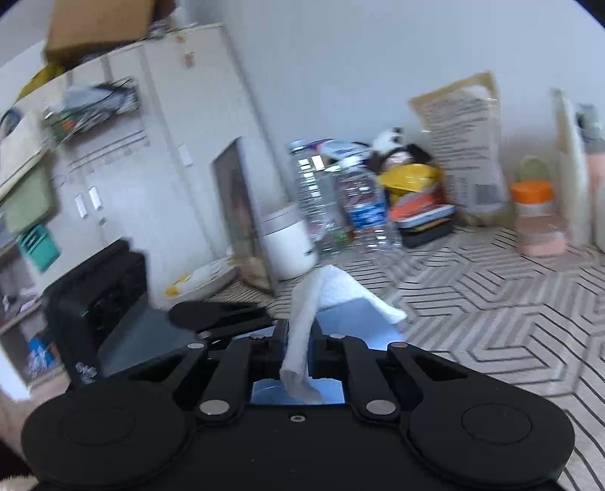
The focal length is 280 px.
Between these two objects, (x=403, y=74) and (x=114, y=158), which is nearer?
(x=403, y=74)

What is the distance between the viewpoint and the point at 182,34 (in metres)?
0.80

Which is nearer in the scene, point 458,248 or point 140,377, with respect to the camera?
point 140,377

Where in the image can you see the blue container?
(359, 317)

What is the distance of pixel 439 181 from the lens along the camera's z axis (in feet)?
1.38

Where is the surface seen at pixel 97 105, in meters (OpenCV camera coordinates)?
(-0.627, -0.497, 0.615)

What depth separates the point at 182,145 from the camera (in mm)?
892

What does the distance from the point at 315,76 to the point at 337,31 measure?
160 mm

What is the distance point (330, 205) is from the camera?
478 millimetres

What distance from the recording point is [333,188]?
47.6cm

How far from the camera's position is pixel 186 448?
0.141 ft

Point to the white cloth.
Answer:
[303,332]

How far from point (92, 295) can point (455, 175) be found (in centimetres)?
44.6

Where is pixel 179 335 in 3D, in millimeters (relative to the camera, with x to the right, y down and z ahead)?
(-81, 50, 178)

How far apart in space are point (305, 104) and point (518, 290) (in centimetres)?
76.5

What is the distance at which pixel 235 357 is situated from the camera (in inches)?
3.20

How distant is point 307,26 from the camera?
1.889ft

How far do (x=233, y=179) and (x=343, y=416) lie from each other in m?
0.41

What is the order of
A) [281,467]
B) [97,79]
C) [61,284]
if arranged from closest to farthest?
[281,467]
[61,284]
[97,79]
